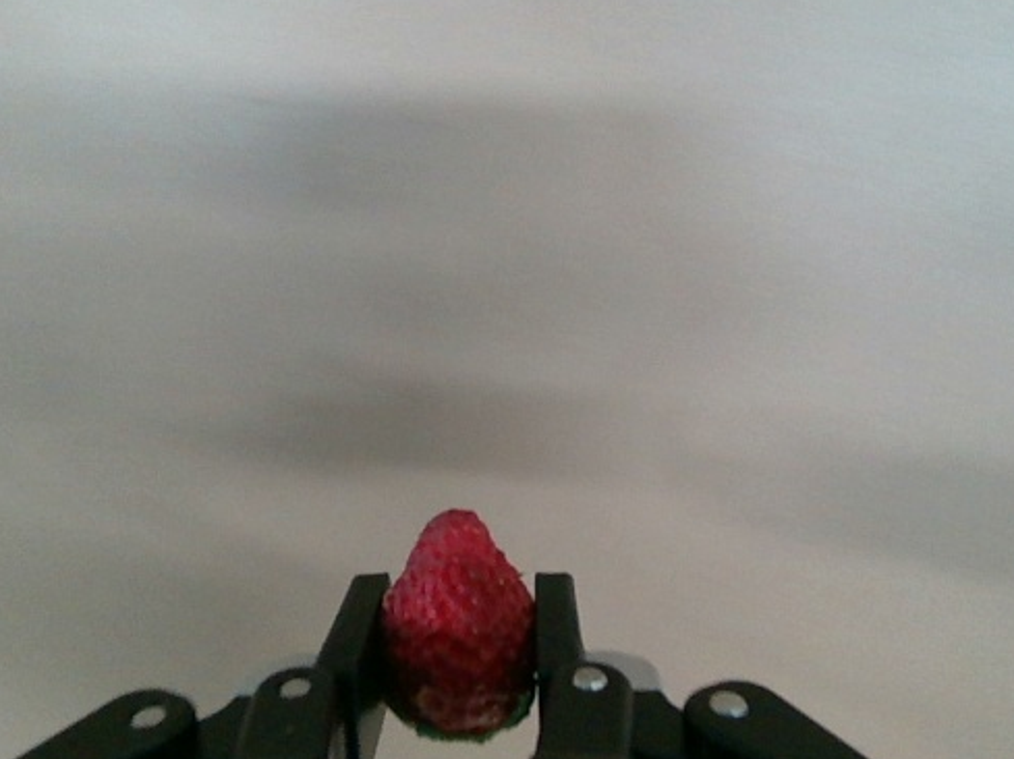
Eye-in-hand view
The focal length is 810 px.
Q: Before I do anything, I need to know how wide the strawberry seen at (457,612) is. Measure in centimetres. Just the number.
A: 2.5
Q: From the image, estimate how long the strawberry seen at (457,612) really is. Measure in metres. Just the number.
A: 0.039
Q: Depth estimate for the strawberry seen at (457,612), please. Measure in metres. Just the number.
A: 0.131
